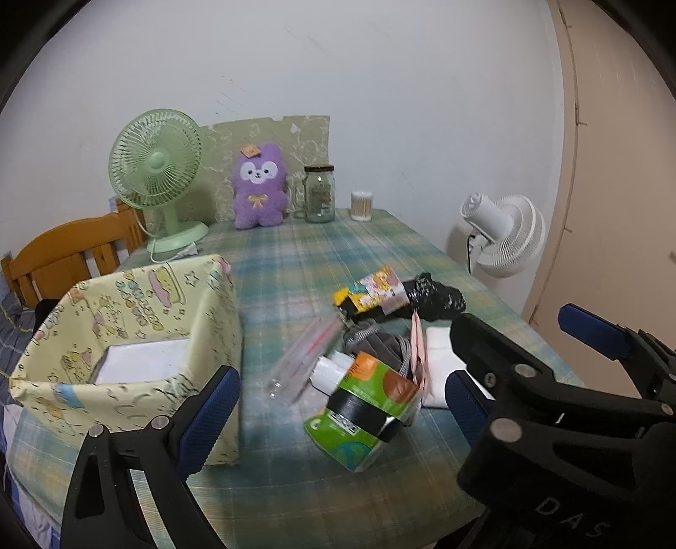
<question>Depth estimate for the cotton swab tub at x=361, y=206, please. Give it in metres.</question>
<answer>0.616 metres</answer>
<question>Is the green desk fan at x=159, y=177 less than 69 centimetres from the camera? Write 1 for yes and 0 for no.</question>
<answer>1</answer>
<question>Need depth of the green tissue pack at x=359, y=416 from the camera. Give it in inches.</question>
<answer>6.2 inches</answer>
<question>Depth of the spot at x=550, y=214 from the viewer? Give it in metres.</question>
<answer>0.912 metres</answer>
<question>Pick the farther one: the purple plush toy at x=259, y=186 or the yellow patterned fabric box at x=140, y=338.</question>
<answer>The purple plush toy</answer>
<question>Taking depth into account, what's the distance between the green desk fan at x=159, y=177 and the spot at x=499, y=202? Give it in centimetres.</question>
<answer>95.8 centimetres</answer>
